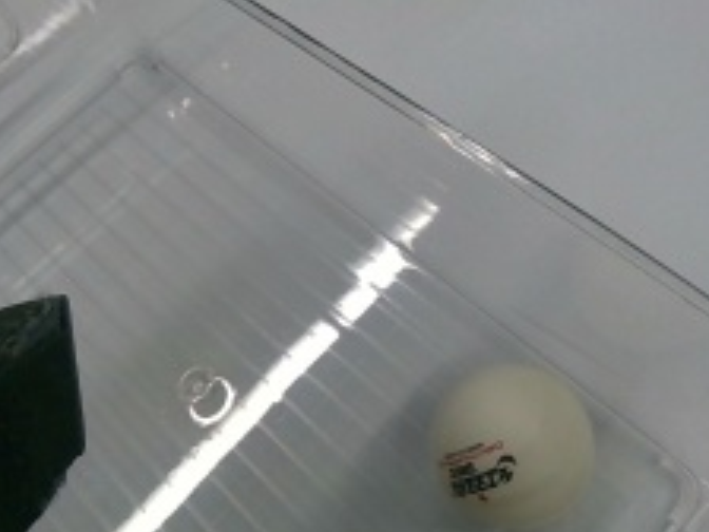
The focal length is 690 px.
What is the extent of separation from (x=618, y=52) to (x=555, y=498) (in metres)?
0.169

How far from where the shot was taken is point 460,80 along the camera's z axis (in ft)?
0.839

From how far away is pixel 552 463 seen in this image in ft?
0.508

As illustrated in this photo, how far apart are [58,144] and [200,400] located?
0.125 meters

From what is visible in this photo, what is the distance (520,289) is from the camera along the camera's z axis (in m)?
0.217

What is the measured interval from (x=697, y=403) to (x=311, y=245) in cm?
12.7

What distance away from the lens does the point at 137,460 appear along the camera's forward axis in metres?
0.210

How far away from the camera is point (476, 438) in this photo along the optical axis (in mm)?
157

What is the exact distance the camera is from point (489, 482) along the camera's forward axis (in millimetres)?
155

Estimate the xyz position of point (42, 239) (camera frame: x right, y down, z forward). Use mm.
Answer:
(-114, -10, 251)

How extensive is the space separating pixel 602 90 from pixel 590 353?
9.9 cm

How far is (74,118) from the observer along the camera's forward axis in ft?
0.898

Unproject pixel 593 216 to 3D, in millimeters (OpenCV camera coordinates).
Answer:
(78, -16, 224)

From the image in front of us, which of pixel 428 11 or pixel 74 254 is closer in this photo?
pixel 74 254

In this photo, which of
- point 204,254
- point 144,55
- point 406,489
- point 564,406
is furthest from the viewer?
point 144,55

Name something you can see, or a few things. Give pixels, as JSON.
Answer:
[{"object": "clear tray", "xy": [571, 229]}]

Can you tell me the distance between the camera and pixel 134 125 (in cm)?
26.7

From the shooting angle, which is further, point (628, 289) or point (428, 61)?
point (428, 61)
